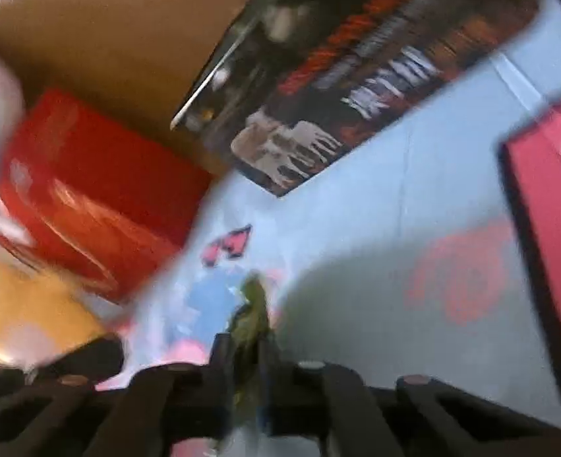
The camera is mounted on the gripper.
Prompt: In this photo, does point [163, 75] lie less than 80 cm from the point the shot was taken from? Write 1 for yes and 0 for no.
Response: 1

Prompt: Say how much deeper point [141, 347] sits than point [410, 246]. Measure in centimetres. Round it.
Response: 23 cm

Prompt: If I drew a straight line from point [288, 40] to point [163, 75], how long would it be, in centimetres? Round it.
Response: 25 cm

